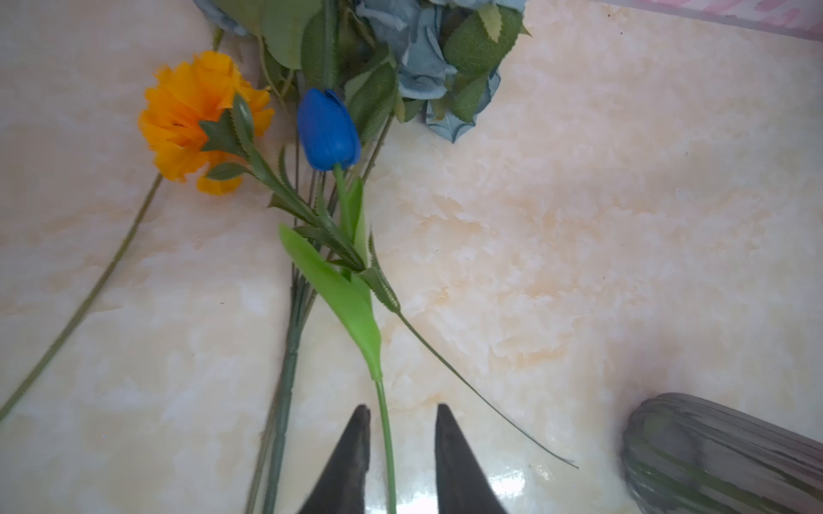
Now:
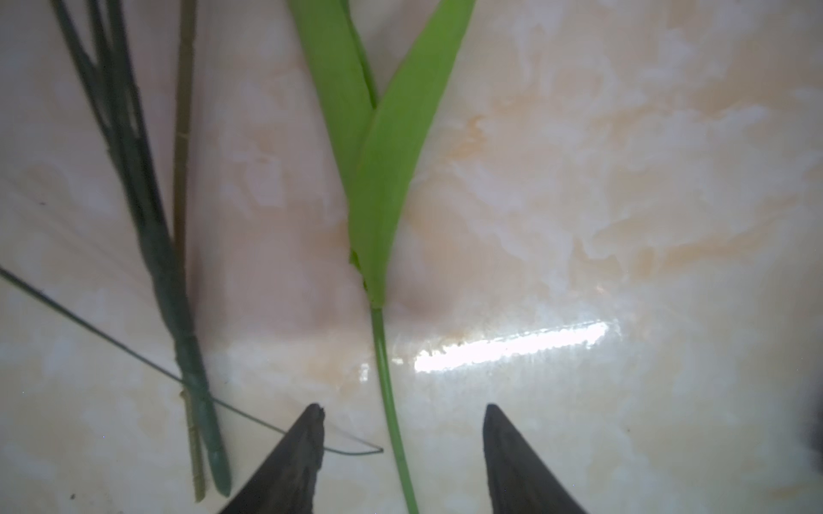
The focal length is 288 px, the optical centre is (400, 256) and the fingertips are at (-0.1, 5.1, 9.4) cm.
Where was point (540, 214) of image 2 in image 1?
[473, 333]
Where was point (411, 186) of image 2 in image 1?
[416, 313]
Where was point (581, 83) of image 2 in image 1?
[484, 279]
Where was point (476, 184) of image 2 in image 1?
[446, 316]
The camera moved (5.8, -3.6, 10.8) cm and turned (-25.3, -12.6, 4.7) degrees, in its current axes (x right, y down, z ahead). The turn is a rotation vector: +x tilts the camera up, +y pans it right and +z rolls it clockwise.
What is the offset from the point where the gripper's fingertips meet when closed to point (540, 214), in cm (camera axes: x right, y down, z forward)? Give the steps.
Match in image 1: (473, 333)
Lens distortion: small, but non-square pixels can throw off triangulation
Estimated depth ≈ 10.7 cm
Right of the camera = (x − centre x) × depth / focal length = (540 − 400) × 10.7 / 288 = 5.2 cm
Down from the camera = (y − centre y) × depth / focal length = (214 − 256) × 10.7 / 288 = -1.6 cm
From the fingertips = (right, down, depth) − fingertips = (5.2, -1.6, 10.7) − (-0.1, 5.1, 9.4) = (5.3, -6.7, 1.3) cm
Would the fingertips close on that exact spot? no
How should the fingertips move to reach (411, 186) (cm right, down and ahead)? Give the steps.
Match in image 1: (416, 313)
Lens distortion: small
Corrected for the turn = (416, 313) rotated by (25.3, 12.6, -4.7) degrees = (482, 179)
Shift in x = 482 − 411 = 71 px
Pixels from centre = 482 − 400 = 82 px
Depth = (focal length × move right − pixels from centre × move ahead) / shift = (288 × 5.8 − 82 × 10.8) / 71 = (1670.4 − 885.6) / 71 = 784.8 / 71 = 11.1 cm
Right of the camera ≈ 0.4 cm
Down from the camera ≈ -2.5 cm
From the fingertips = (right, down, depth) − fingertips = (0.4, -2.5, 11.1) − (-0.1, 5.1, 9.4) = (0.5, -7.6, 1.7) cm
Would the fingertips close on that exact spot? no
